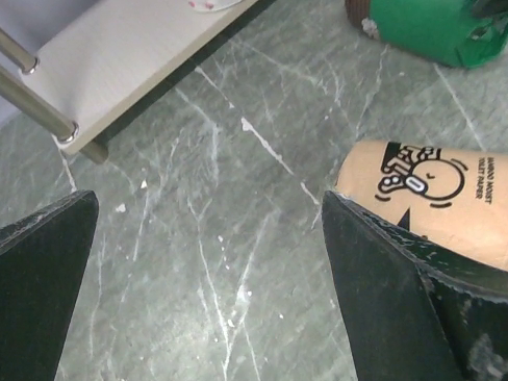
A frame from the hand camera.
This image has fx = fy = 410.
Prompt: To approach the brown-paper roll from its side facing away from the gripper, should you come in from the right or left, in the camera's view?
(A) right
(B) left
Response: (A) right

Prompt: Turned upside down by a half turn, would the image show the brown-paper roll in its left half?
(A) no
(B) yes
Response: (B) yes

